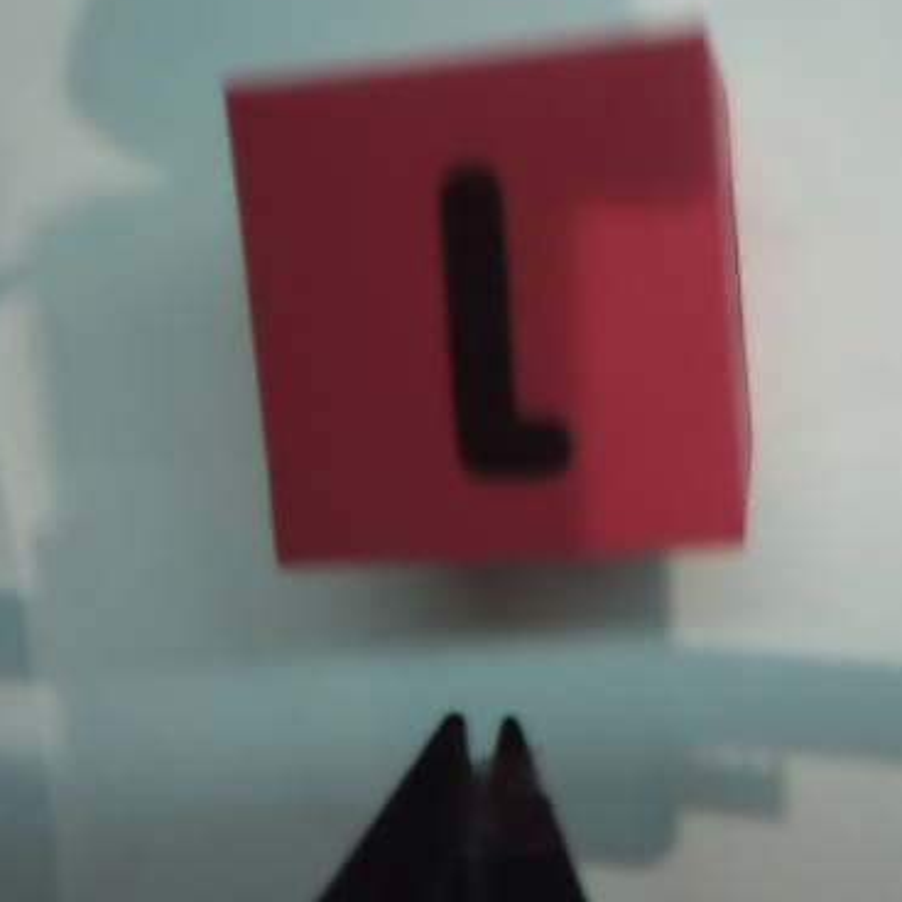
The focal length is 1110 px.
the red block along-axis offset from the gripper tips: 3.4cm
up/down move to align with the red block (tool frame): up: 2.5cm
